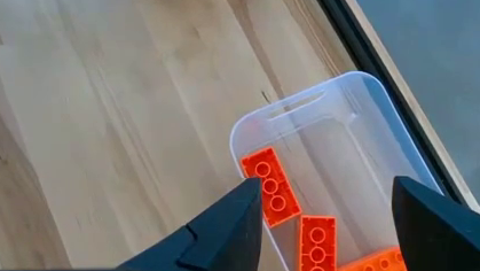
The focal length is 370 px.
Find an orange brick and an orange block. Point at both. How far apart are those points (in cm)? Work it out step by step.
Orange brick: at (316, 241), depth ≈ 33.1 cm
Orange block: at (260, 163), depth ≈ 33.6 cm
Offset in the image plane ≈ 8.6 cm
Depth offset = 33.6 - 33.1 = 0.5 cm
Straight-line distance = sqrt(offset in the image plane^2 + depth offset^2) = sqrt(8.6^2 + 0.5^2) = 8.6 cm
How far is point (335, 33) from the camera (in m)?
0.433
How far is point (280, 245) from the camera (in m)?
0.346
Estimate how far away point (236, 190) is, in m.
0.097
